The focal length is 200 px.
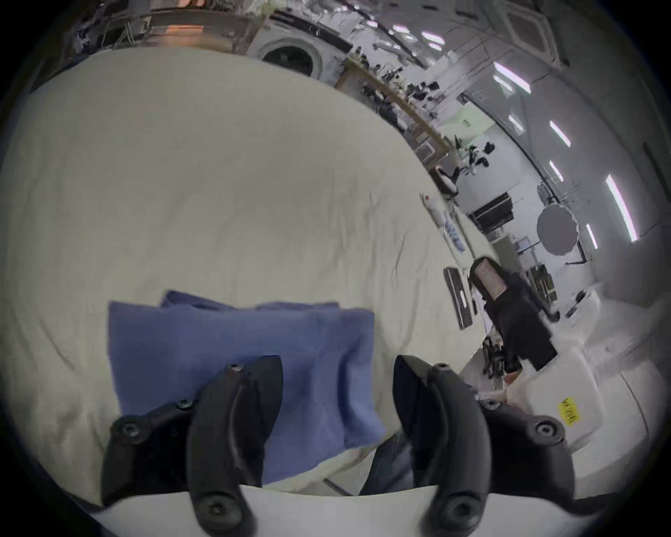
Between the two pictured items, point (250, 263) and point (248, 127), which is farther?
point (248, 127)

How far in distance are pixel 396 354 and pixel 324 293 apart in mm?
140

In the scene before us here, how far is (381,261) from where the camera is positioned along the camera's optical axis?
0.322 meters

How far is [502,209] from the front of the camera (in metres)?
4.637

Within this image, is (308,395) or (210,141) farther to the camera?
(210,141)

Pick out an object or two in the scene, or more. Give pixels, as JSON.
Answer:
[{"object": "blue shirt", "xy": [232, 346]}]

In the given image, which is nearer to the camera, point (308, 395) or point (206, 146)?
point (308, 395)

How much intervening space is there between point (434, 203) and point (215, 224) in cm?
61.6

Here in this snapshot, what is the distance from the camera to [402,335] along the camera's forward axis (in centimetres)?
28.2

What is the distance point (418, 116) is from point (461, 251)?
1.482m

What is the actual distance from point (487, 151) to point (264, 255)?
446.2cm

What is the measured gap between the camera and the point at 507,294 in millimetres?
143

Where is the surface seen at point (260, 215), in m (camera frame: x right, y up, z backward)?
(-0.089, 0.064, -0.220)

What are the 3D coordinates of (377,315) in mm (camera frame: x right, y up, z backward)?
(58, -64, -268)

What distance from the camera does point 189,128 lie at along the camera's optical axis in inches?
7.51

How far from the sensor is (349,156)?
410mm

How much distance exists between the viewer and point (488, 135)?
295.2cm

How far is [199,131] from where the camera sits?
0.201 meters
